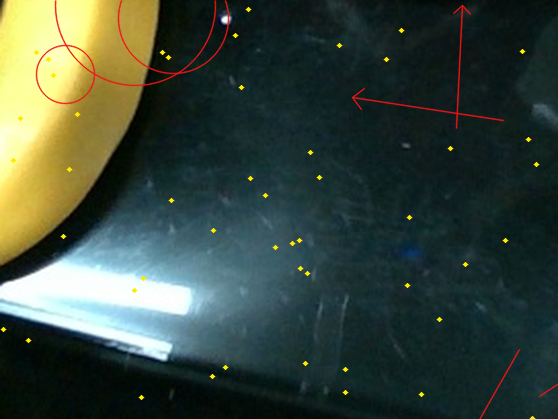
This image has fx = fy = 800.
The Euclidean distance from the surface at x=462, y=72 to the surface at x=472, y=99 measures 0.9 centimeters.
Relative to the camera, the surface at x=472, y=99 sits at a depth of 23.7 centimeters.
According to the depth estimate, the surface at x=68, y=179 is 22.3 centimeters from the camera.
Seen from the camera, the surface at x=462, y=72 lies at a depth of 23.8 centimeters.
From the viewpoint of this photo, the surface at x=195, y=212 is 24.6 centimeters away.
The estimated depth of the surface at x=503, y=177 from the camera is 23.4 centimeters.
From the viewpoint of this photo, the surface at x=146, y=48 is 23.5 centimeters away.
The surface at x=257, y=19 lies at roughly 24.9 centimeters from the camera.
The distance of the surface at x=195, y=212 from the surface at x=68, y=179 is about 4.0 centimeters.
